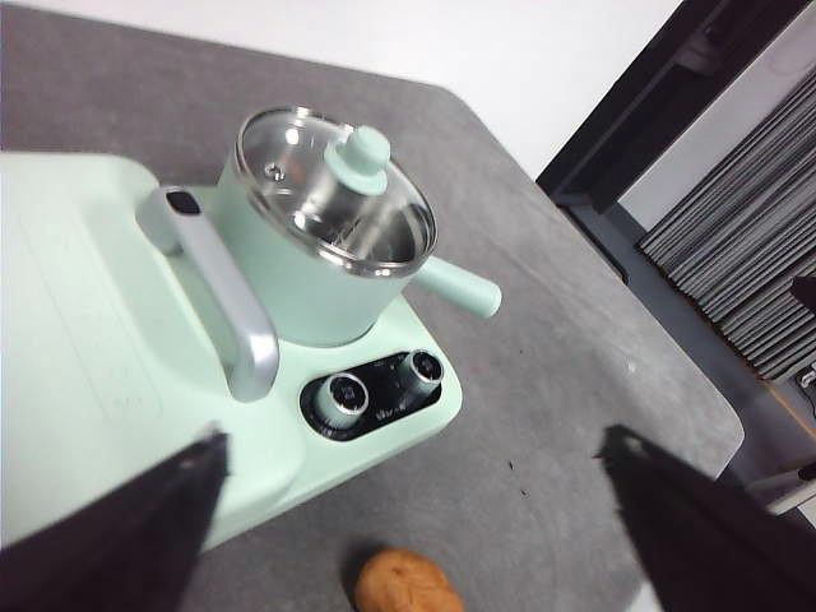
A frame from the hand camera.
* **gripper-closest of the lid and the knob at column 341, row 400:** The knob.
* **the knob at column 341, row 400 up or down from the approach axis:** Down.
